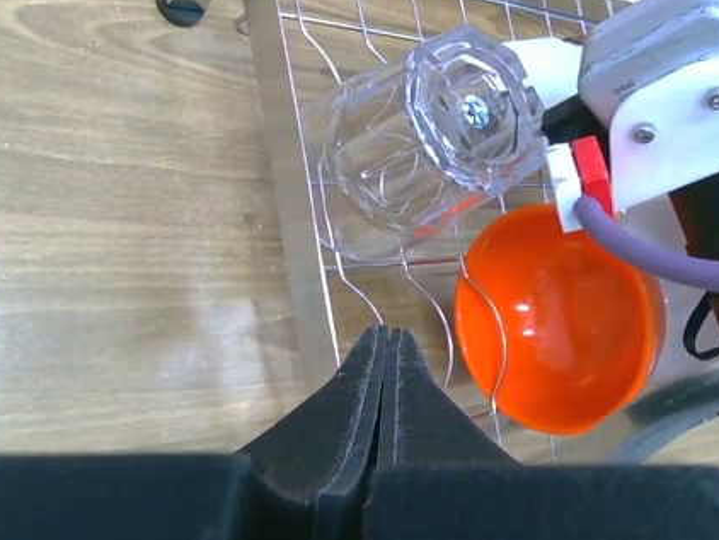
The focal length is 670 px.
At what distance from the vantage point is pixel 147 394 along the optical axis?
0.30m

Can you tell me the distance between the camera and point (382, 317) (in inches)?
14.68

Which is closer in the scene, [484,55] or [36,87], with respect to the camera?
[484,55]

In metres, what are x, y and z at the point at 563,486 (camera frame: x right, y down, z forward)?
(0.010, 0.011, 0.032)

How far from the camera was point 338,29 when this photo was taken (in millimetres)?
396

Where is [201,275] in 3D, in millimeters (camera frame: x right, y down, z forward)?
(-74, 2, 324)

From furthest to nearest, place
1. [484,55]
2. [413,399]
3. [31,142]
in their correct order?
[31,142] → [484,55] → [413,399]

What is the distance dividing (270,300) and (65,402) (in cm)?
10.2

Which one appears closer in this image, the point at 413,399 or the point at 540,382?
the point at 413,399

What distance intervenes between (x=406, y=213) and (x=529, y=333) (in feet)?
0.35

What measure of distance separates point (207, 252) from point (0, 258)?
3.37 inches

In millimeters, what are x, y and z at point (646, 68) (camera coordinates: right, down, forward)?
(80, -56, 177)

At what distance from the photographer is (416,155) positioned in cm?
26.6

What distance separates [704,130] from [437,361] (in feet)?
0.76

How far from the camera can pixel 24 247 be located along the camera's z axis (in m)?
0.29

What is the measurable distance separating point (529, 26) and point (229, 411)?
0.32m

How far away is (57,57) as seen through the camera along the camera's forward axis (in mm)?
309

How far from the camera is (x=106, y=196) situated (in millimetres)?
308

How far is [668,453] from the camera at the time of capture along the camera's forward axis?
0.49 m

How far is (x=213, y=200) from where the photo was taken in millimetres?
335

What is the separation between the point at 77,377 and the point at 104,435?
27mm

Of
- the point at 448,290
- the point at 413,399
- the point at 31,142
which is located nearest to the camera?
the point at 413,399

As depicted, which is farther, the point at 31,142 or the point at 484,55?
the point at 31,142
